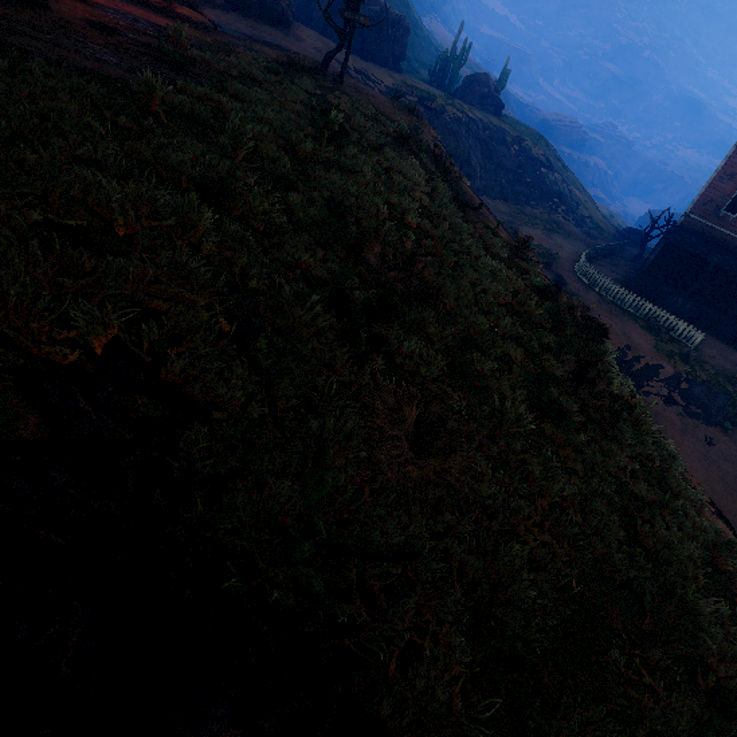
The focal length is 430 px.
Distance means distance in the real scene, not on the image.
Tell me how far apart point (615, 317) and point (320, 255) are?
22.4 metres

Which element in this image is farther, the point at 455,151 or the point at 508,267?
the point at 455,151

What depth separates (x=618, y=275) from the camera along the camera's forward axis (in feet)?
98.2

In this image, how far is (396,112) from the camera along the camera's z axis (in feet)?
56.1

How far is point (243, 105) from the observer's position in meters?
7.88

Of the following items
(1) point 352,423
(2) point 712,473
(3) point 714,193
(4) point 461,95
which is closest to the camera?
(1) point 352,423

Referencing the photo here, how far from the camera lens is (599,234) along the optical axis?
41.3m

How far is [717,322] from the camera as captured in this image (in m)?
24.7

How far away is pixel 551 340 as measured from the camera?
7.25m

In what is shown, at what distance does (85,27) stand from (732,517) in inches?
883

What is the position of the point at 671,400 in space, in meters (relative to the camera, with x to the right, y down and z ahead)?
(14.30, 1.51, 19.44)

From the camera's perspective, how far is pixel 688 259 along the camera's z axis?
26.2 meters

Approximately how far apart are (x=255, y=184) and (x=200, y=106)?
5.47ft

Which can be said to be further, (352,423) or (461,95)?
(461,95)

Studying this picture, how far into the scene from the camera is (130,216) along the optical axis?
3133 millimetres

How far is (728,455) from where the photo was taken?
1841cm

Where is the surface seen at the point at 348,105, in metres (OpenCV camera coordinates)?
(-0.55, -7.50, 12.41)

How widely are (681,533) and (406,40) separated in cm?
4731

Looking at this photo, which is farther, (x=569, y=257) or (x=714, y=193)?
(x=569, y=257)

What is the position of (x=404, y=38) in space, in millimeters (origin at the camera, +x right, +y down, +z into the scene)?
(3391, -30225, 39608)

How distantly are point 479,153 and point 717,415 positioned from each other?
91.8 ft

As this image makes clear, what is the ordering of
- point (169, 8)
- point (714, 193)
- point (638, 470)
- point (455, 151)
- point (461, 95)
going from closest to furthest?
point (638, 470)
point (169, 8)
point (714, 193)
point (455, 151)
point (461, 95)

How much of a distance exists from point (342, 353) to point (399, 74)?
145ft
